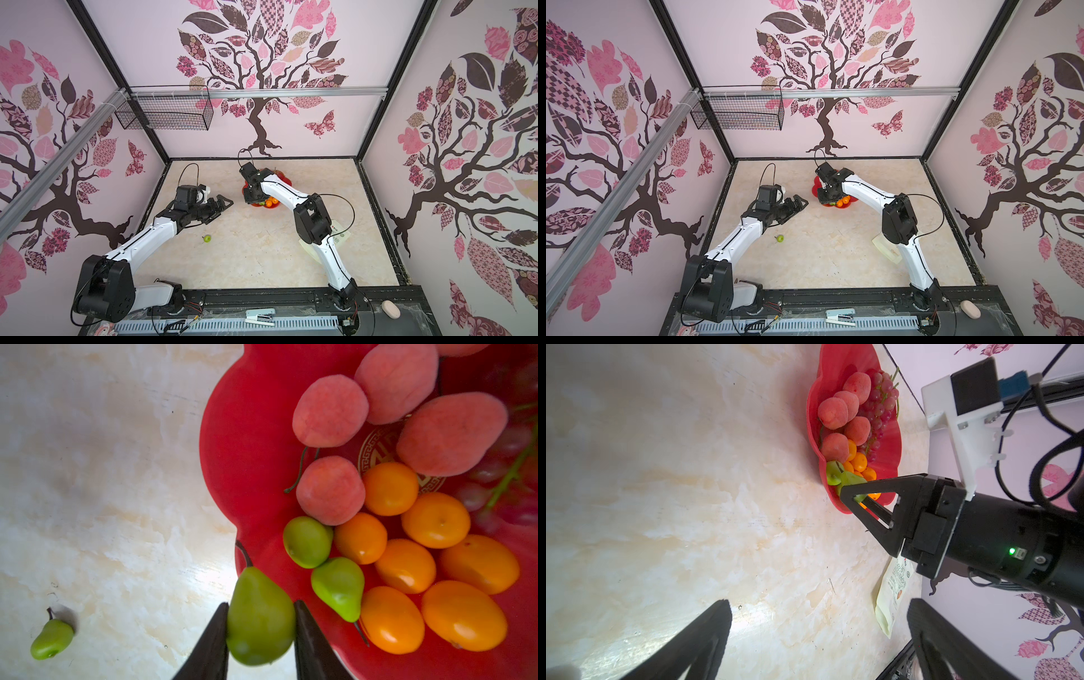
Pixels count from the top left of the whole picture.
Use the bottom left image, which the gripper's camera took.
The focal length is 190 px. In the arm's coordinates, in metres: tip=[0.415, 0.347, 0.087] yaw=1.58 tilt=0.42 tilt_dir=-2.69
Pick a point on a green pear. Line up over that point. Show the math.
Green pear: at (259, 634)
Going straight down, the gripper lands at: (260, 611)
Gap right in the picture ≈ 0.004 m
Gap up in the picture ≈ 0.004 m
Picture right, in the arm's axes = (cos(yaw), sin(yaw)) = (cos(1.58), sin(1.58)) = (-0.009, 1.000)
Picture up, in the arm's axes = (-sin(yaw), cos(yaw)) = (-1.000, -0.009)
Move = gap right × picture right + gap up × picture up = 0.004 × (-0.009, 1.000) + 0.004 × (-1.000, -0.009) = (-0.004, 0.004) m
New position = tip + move = (0.415, 0.347) + (-0.004, 0.004) = (0.411, 0.351) m
Distance to move = √((-0.004)² + 0.004²) = 0.006 m
Lined up to begin with (within 0.02 m)? 0.006 < 0.02, so yes
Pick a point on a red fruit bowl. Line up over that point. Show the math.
Red fruit bowl: at (227, 431)
Going straight down, the gripper lands at: (260, 611)
Gap right in the picture ≈ -0.023 m
Gap up in the picture ≈ 0.089 m
Picture right, in the arm's axes = (cos(yaw), sin(yaw)) = (cos(1.58), sin(1.58)) = (-0.009, 1.000)
Picture up, in the arm's axes = (-sin(yaw), cos(yaw)) = (-1.000, -0.009)
Move = gap right × picture right + gap up × picture up = -0.023 × (-0.009, 1.000) + 0.089 × (-1.000, -0.009) = (-0.089, -0.024) m
New position = tip + move = (0.415, 0.347) + (-0.089, -0.024) = (0.326, 0.323) m
Distance to move = √((-0.089)² + (-0.024)²) = 0.092 m
Lined up to begin with (within 0.02 m)? 0.092 ≥ 0.02, so no
